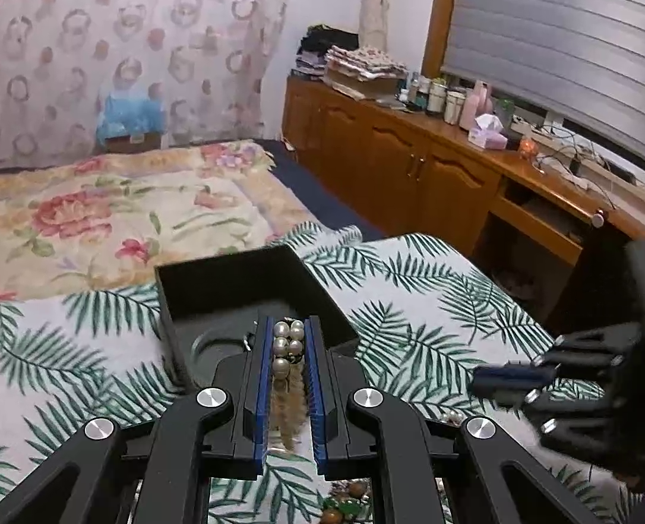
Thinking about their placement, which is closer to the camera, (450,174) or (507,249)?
(450,174)

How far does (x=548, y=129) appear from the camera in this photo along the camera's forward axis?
4.506 ft

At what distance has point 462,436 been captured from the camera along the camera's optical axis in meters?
0.07

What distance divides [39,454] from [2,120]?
197.8cm

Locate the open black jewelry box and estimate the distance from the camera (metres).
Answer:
(231,293), 0.333 metres

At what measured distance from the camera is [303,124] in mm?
2075

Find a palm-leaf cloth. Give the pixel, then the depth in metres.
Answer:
(53, 367), 0.235 metres

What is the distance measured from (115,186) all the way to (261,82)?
1310 mm

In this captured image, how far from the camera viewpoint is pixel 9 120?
1.26m

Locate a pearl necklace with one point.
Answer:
[288, 347]

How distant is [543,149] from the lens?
1334 millimetres

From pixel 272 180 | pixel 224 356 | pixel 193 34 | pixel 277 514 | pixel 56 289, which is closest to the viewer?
pixel 277 514

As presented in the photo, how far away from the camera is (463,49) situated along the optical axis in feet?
5.21

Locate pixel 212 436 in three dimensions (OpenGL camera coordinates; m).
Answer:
(-0.023, -0.038, -0.070)

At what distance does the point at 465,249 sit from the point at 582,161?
2.122 ft

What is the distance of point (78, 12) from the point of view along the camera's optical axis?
1191 mm

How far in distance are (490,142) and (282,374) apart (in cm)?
142.7

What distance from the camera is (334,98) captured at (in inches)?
70.99

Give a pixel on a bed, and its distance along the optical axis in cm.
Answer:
[100, 212], 91.3 cm

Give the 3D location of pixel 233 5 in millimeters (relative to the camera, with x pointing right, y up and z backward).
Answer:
(-468, 1414, -1617)

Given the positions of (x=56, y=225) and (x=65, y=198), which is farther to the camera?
(x=65, y=198)
